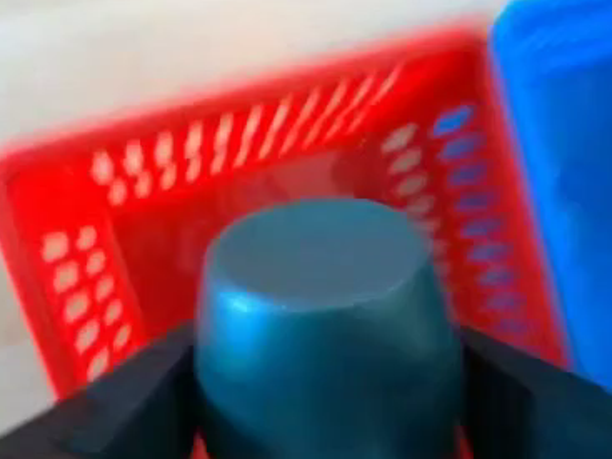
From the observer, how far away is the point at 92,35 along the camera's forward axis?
0.563 ft

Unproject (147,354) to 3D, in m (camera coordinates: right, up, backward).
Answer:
(-0.026, -0.020, -0.086)

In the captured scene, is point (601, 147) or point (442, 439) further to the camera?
point (601, 147)

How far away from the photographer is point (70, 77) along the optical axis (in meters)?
0.169

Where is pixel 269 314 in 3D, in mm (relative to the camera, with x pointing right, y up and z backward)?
(-5, -12, -74)

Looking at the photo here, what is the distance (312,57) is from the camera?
0.641ft

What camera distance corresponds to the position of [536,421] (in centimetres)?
7.6

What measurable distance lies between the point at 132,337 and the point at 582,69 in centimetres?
18.2

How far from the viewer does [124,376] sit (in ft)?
0.250

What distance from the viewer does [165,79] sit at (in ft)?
0.588

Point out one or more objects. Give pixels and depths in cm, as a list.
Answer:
- red tray [74,229]: 15.4 cm
- dark grey little bottle [322,321]: 7.3 cm

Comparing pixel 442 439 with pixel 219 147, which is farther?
pixel 219 147

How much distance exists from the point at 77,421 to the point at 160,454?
0.053 ft

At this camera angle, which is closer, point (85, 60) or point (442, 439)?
point (442, 439)

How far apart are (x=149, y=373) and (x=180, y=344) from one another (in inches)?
0.51

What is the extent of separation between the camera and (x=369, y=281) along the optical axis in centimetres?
7.8

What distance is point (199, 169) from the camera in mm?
162
